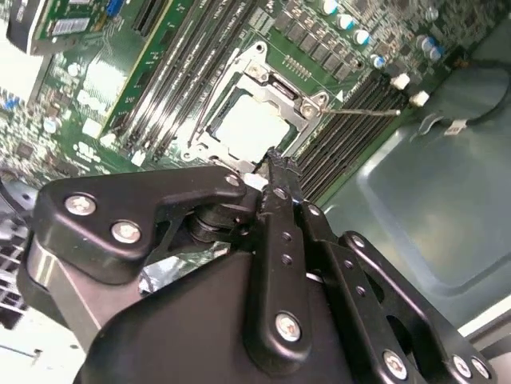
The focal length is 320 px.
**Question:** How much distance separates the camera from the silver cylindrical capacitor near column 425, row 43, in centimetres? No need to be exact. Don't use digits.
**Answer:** Twenty centimetres

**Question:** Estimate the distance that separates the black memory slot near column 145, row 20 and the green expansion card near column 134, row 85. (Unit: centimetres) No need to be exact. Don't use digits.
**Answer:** Four centimetres

